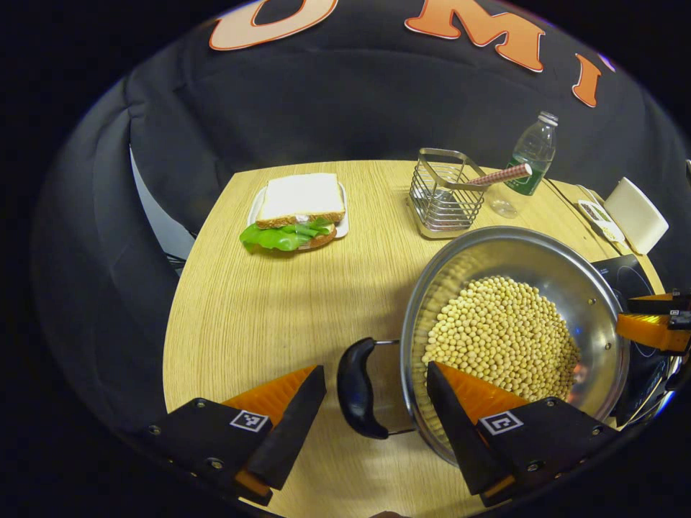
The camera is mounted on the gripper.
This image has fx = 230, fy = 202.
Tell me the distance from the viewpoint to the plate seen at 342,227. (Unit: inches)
11.0 inches
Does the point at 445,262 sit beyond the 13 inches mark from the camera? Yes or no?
no
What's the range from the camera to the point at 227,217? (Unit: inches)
12.8 inches
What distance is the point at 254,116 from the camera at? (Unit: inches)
14.5 inches
